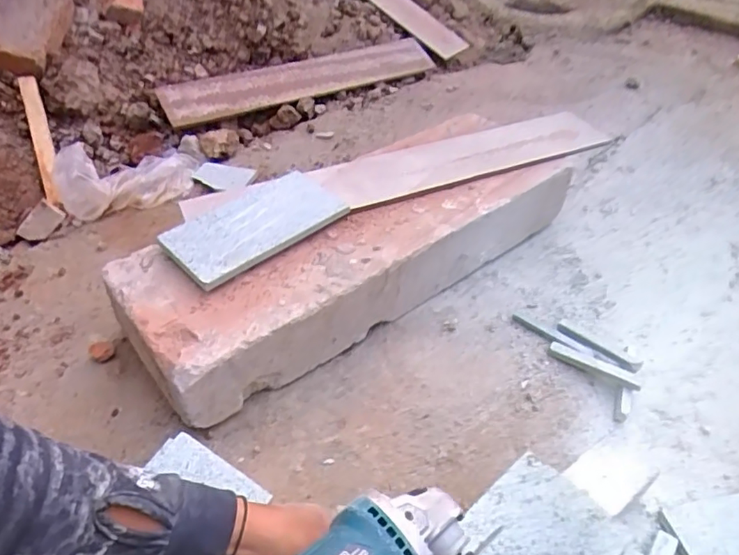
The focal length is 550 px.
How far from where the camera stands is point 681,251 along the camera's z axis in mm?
821

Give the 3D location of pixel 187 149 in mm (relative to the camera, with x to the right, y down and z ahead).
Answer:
(-322, -225, 953)

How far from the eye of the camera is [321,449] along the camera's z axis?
21.74 inches

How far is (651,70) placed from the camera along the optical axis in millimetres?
1314

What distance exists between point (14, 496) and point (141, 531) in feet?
0.247

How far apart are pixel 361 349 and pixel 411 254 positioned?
0.128m

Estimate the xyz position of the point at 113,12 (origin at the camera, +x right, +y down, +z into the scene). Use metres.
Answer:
(-0.505, -0.521, 1.052)

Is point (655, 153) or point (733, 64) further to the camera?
point (733, 64)

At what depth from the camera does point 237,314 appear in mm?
544

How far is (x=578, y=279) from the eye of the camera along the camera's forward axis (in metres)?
0.760

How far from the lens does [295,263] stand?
1.980 feet

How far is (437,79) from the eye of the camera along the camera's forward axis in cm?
125.2

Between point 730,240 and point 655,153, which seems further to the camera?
point 655,153

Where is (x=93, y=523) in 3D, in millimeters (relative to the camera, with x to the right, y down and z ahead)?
(-159, 141, 306)

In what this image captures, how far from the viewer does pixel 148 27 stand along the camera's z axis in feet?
3.542

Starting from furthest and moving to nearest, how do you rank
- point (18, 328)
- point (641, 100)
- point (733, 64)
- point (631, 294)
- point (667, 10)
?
point (667, 10) > point (733, 64) > point (641, 100) > point (631, 294) > point (18, 328)

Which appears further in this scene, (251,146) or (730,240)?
(251,146)

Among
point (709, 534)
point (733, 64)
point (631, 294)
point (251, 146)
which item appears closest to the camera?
point (709, 534)

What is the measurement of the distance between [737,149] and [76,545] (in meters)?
1.182

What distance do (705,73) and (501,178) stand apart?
35.20 inches

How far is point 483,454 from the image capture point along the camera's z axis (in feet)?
1.835

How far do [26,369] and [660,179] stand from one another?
995 millimetres

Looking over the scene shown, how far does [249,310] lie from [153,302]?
0.098m
